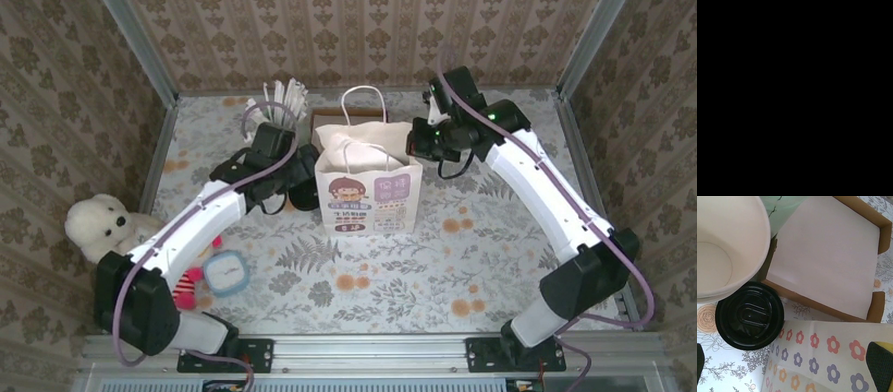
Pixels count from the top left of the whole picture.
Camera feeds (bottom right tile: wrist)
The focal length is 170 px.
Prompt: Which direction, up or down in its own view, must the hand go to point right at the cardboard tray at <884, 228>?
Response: up

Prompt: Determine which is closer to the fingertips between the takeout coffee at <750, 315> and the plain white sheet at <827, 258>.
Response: the takeout coffee

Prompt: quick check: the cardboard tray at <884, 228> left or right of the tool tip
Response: right

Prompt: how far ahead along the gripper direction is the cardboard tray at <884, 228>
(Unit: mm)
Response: 282 millimeters

